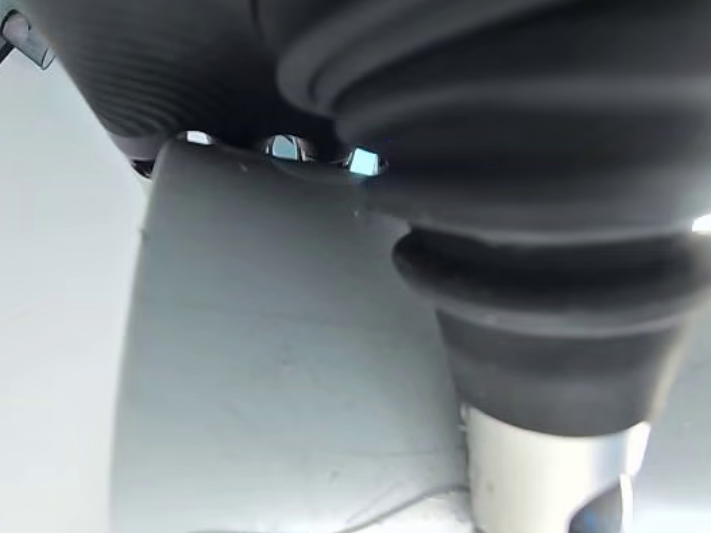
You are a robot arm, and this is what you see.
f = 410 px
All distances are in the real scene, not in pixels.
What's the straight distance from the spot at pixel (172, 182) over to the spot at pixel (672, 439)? A string stretched from the spot at pixel (172, 182) to the spot at pixel (672, 439) would measure 118 mm.
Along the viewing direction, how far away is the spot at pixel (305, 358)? The photo places the spot at pixel (305, 358) at a depth of 81 mm.
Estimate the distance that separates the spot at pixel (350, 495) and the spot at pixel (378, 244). The 3D distance between the spot at pixel (350, 495) and the spot at pixel (378, 244) comes to 52 mm.
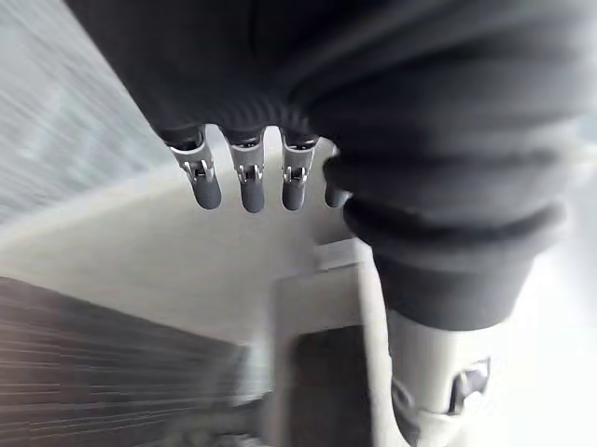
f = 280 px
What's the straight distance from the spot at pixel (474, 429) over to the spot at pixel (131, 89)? A string stretched from the spot at pixel (474, 429) to the spot at pixel (131, 89) would measure 310 mm.
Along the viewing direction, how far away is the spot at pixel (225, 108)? The photo places the spot at pixel (225, 108) at a depth of 74 mm.
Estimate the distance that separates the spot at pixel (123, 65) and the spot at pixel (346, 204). The 3D distance between the spot at pixel (123, 65) and the spot at pixel (346, 204) comes to 66 mm.
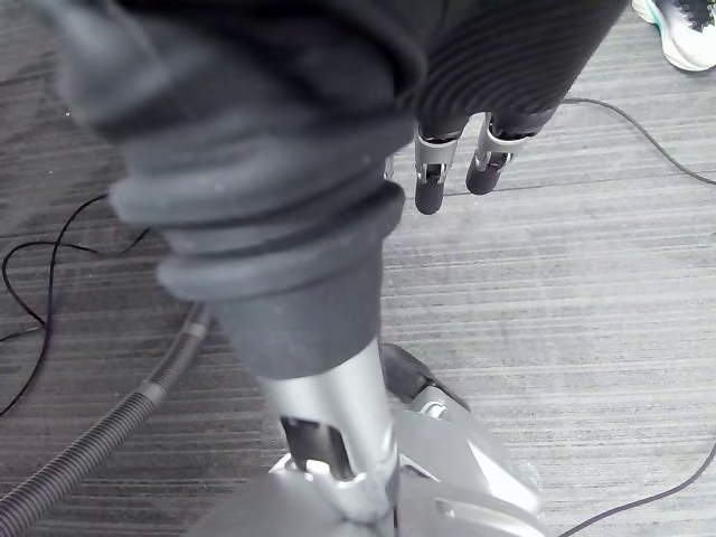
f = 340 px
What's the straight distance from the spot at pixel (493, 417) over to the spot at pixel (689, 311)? A string stretched from the spot at pixel (493, 417) to the spot at pixel (689, 311) would measure 375 mm.
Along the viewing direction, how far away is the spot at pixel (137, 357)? The photo places the spot at pixel (137, 357) at a depth of 594 mm.
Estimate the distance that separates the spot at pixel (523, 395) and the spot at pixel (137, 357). The 3D distance between the spot at pixel (523, 395) and the spot at pixel (137, 357) comes to 648 mm.
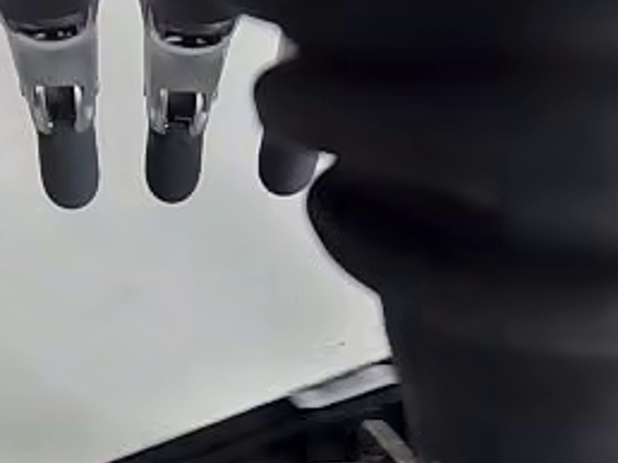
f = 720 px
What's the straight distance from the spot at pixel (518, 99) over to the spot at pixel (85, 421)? A string stretched from the spot at pixel (518, 99) to the spot at pixel (85, 421) would measure 461 mm.
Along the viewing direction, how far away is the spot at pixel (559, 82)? The photo places the spot at pixel (559, 82) at a depth of 50 mm.
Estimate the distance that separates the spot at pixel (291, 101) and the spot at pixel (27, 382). The 3D distance between the spot at pixel (291, 101) and the spot at pixel (27, 382) comes to 427 mm.
